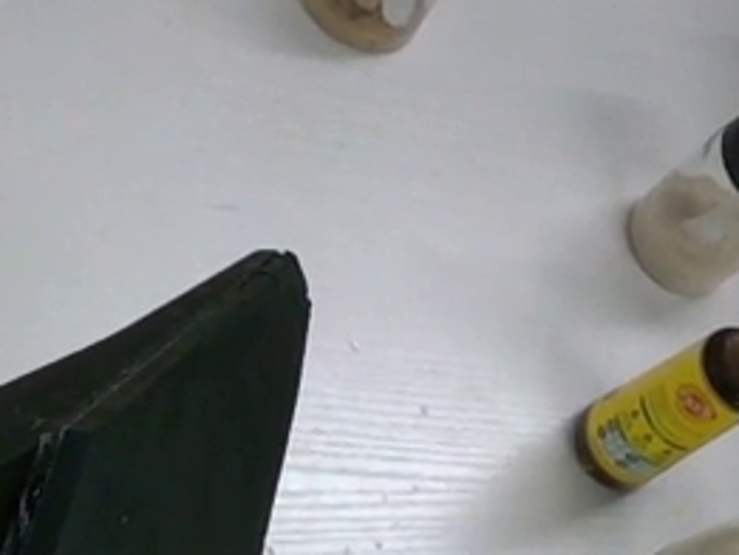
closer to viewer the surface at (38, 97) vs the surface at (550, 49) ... surface at (38, 97)
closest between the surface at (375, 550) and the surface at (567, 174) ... surface at (375, 550)
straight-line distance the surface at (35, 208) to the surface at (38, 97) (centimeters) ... 5
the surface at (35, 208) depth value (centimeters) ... 47
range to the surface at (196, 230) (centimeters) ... 49
